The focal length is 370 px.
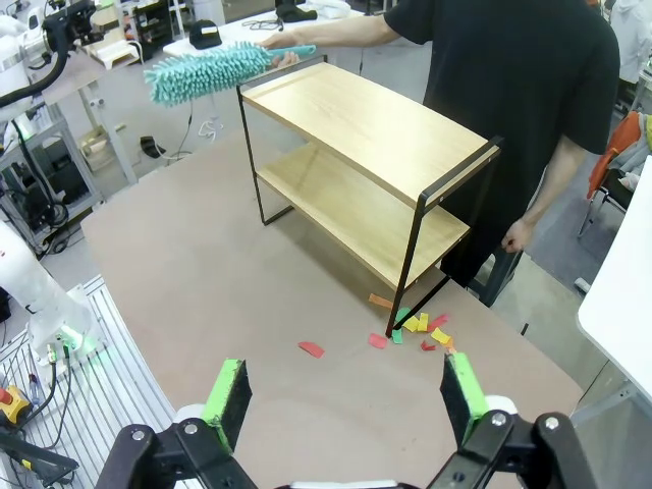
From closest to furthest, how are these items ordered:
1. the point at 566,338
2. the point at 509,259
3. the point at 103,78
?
the point at 509,259 → the point at 566,338 → the point at 103,78

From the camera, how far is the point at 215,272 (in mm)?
785

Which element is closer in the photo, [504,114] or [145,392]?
[504,114]

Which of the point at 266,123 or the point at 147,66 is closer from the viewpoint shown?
the point at 266,123

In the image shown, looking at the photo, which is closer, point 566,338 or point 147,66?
point 566,338

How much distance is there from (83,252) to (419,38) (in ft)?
7.009

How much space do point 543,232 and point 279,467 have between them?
6.932 ft

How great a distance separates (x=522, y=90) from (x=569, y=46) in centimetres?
13.9

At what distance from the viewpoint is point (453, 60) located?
0.662 m

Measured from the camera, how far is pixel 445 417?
0.582 meters

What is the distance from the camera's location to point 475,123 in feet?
2.319

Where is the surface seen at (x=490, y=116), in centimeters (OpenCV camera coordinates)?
(34.4, -28.3, 66.9)

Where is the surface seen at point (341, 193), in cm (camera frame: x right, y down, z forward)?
(3.4, -11.6, 69.8)

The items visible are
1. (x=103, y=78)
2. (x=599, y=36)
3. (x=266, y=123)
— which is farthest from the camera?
(x=103, y=78)

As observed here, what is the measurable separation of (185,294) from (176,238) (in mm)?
170

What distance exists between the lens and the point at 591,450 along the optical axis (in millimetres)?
1119

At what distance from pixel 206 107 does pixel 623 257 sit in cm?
307.4

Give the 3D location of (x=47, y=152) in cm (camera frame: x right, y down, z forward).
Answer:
(-212.2, -77.9, 218.0)

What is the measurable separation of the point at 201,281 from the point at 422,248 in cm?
46.9

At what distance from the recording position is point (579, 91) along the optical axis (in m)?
0.529

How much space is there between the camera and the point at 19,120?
1477 millimetres

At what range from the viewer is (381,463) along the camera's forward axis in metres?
0.540

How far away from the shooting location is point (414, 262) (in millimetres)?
593
